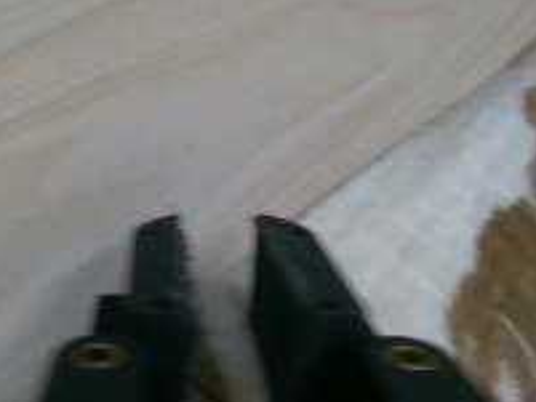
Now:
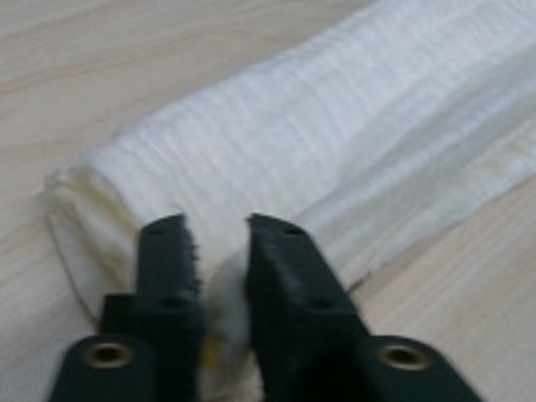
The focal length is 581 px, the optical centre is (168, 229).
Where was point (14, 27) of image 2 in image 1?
[63, 13]
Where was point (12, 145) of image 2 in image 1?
[83, 190]
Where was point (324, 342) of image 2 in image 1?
on the gripper
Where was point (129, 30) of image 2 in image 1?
[208, 9]
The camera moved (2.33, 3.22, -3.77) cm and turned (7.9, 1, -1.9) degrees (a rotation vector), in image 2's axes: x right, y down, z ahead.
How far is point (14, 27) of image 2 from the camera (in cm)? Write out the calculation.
Match in image 1: (63, 13)
Lens distortion: small
Corrected for the turn = (63, 13) rotated by (-7.9, -1, 1.9) degrees = (63, 96)
Disparity in y = 96 − 27 = 69 px
Pixels from centre = 96 − 229 = -133 px
Depth = (focal length × move down − pixels from centre × move ahead) ÷ disparity = (581 × 3.22 − (-133) × (-3.77)) ÷ 69 = (1870.82 − 501.41) ÷ 69 = 1369.41 ÷ 69 = 19.8 cm
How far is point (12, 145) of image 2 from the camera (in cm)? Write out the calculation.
Match in image 1: (83, 190)
Lens distortion: small
Corrected for the turn = (83, 190) rotated by (-7.9, -1, 1.9) degrees = (73, 267)
Disparity in y = 267 − 145 = 122 px
Pixels from centre = 267 − 229 = 38 px
Depth = (focal length × move down − pixels from centre × move ahead) ÷ disparity = (581 × 3.22 − 38 × (-3.77)) ÷ 122 = (1870.82 − (-143.26)) ÷ 122 = 2014.08 ÷ 122 = 16.5 cm
